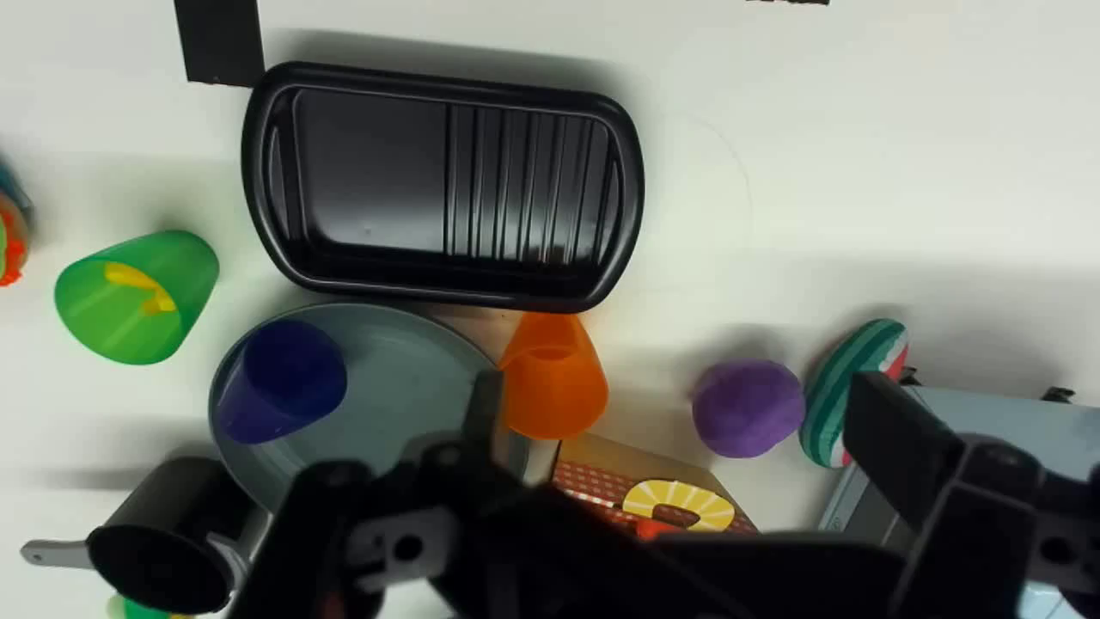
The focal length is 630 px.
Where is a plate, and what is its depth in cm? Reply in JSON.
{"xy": [405, 386], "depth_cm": 51.4}
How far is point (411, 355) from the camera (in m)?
0.499
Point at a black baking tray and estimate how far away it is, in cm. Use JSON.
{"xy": [370, 171], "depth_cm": 42.6}
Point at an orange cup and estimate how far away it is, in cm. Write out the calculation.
Location: (554, 378)
Endpoints: (553, 315), (553, 439)
Apparent size = 439 − 315 = 124 px
True size ≈ 9.0 cm
Distance from the camera = focal length × true size / apparent size = 630 × 9.0 / 124 = 45.7 cm
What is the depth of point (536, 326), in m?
0.462
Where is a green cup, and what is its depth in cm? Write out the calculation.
Location: (137, 296)
Endpoints: (122, 242), (162, 361)
Apparent size = √((162 − 122)² + (361 − 242)²) = 126 px
True size ≈ 8.0 cm
Distance from the camera = focal length × true size / apparent size = 630 × 8.0 / 126 = 40.0 cm
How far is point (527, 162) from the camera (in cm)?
42.1
